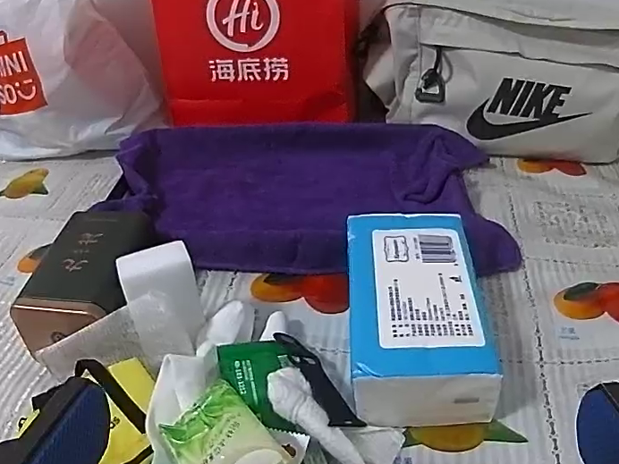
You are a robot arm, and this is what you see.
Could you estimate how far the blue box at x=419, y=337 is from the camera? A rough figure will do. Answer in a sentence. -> The picture puts the blue box at x=419, y=337 at a depth of 0.32 m.
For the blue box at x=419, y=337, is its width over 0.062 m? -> yep
